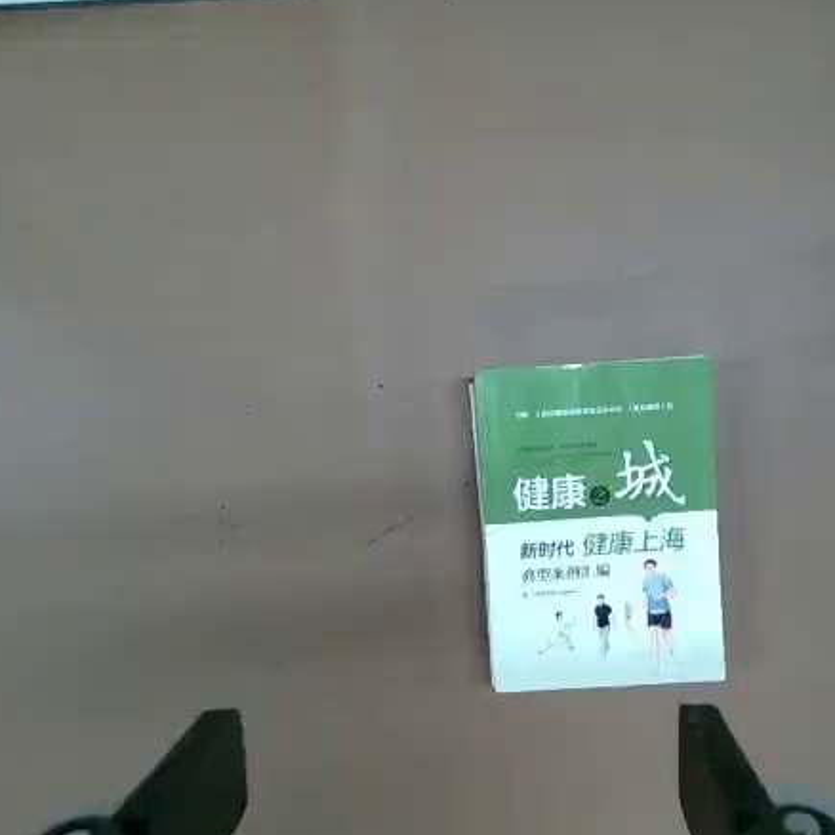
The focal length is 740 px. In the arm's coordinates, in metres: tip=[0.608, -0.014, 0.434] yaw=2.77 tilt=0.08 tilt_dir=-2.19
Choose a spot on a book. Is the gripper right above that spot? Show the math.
Book: pixel (595, 456)
Spot straight below the gripper: (487, 506)
Error right in the image ≈ 0.079 m
Error up in the image ≈ 0.036 m
Image right, in the arm's axes = (cos(yaw), sin(yaw)) = (cos(2.77), sin(2.77)) = (-0.932, 0.363)
Image up, in the arm's axes = (-sin(yaw), cos(yaw)) = (-0.363, -0.932)
Move = error right · image right + error up · image up = 0.079 · (-0.932, 0.363) + 0.036 · (-0.363, -0.932) = (-0.087, -0.005) m
Goal = tip + move = (0.608, -0.014) + (-0.087, -0.005) = (0.521, -0.019) m
Length of the move = √((-0.087)² + (-0.005)²) = 0.087 m
Lined up (within 0.02 m)? 0.087 ≥ 0.02, so no
